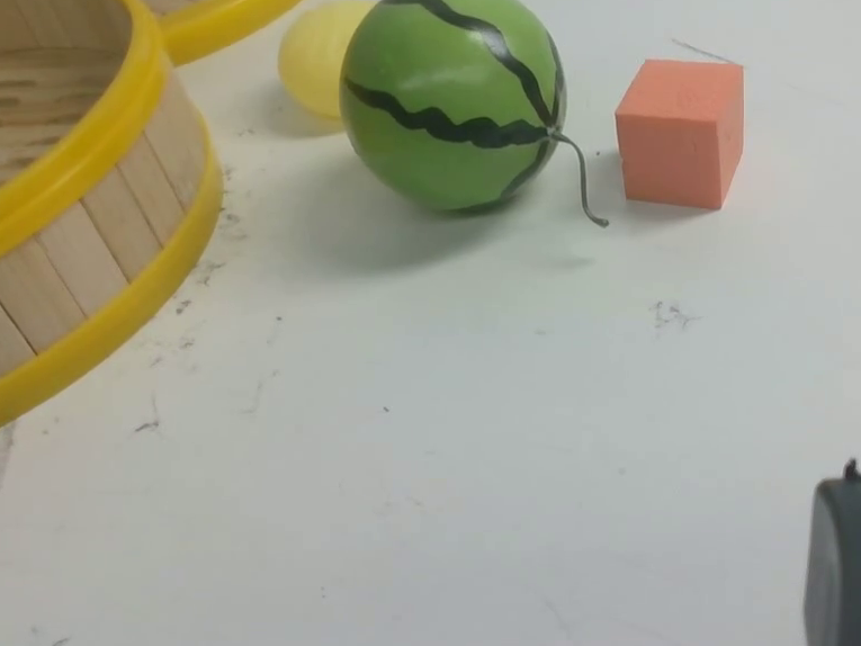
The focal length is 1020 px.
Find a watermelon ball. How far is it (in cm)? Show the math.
Location: (454, 84)
Edge pixels: (341, 104), (564, 83)
Apparent size = √((564 - 341)² + (104 - 83)²) = 224 px
Actual size ≈ 7.3 cm
Distance = focal length × actual size / apparent size = 1020 × 7.3 / 224 = 33.2 cm
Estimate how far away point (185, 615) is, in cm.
26.2
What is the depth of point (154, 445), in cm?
30.8
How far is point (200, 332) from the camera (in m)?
0.342
